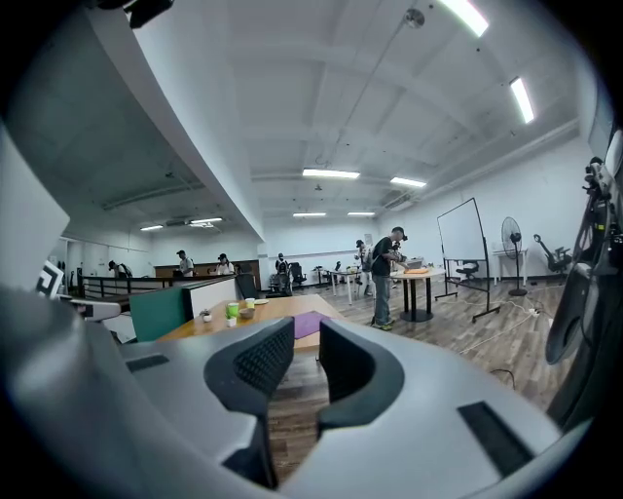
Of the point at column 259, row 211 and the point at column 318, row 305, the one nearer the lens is the point at column 318, row 305.
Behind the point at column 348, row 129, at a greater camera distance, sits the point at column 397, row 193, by 2.31 m.
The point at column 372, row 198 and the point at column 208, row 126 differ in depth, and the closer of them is the point at column 208, row 126.
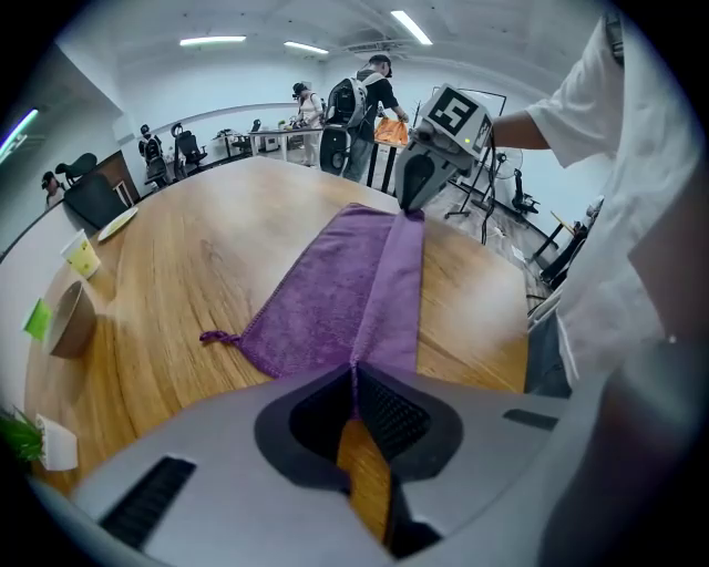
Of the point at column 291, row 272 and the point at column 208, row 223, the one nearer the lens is the point at column 291, row 272.
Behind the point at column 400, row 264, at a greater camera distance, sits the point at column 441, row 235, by 0.07 m.
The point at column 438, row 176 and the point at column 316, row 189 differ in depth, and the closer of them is the point at column 438, row 176.
